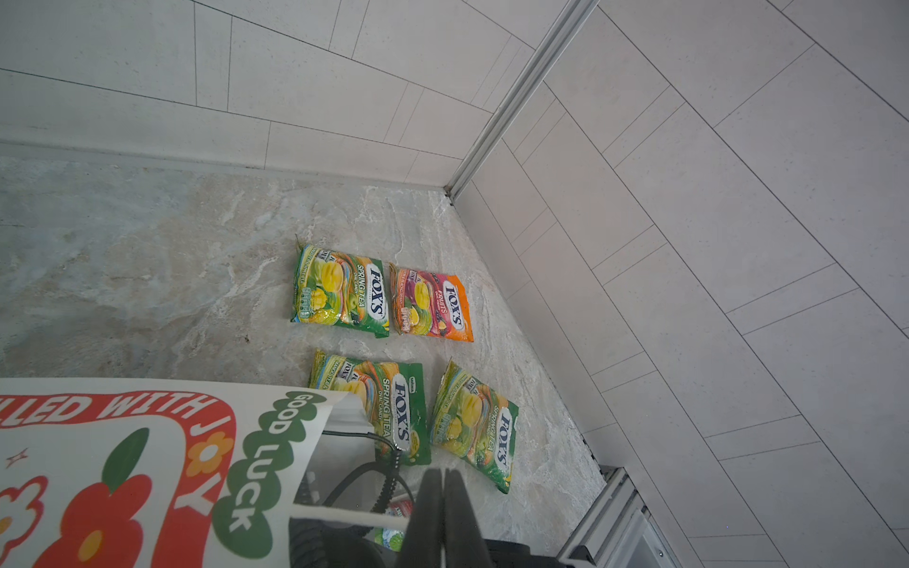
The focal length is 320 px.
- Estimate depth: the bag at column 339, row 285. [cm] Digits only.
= 46.9
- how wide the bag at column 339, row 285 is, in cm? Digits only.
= 13.8
